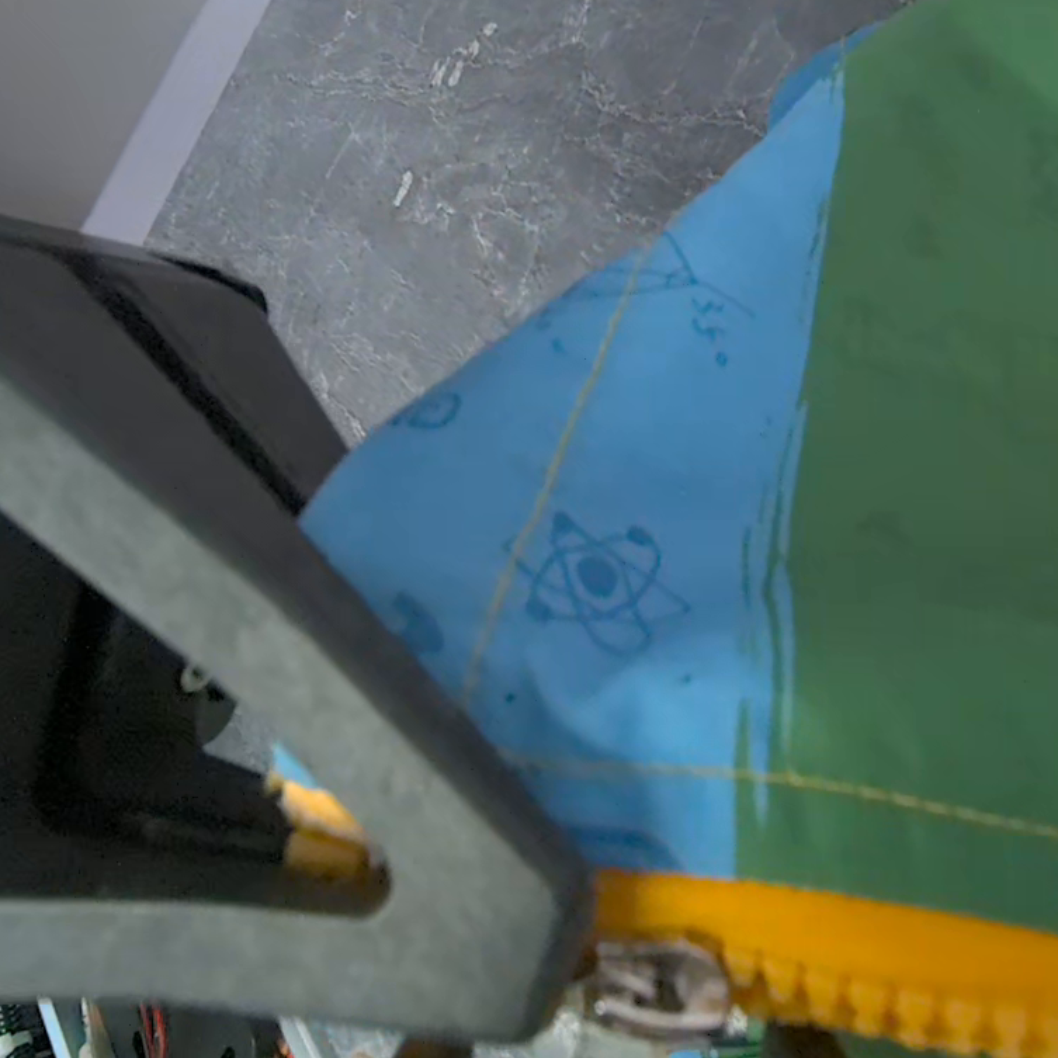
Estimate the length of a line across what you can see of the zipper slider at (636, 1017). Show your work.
Actual span ≈ 1.4 cm
Endpoints: (575, 1013), (746, 1026)
Apparent span = √((746 − 575)² + (1026 − 1013)²) = 171 px
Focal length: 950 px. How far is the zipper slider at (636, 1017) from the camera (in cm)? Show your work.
Distance from the camera = focal length × actual span ÷ apparent span = 950 × 1.4 ÷ 171 = 7.8 cm
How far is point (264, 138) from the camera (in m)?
0.449
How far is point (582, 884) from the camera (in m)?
0.077
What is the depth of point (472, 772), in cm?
7.7
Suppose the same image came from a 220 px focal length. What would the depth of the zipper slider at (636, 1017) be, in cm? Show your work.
Distance from the camera = focal length × actual span ÷ apparent span = 220 × 1.4 ÷ 171 = 1.8 cm
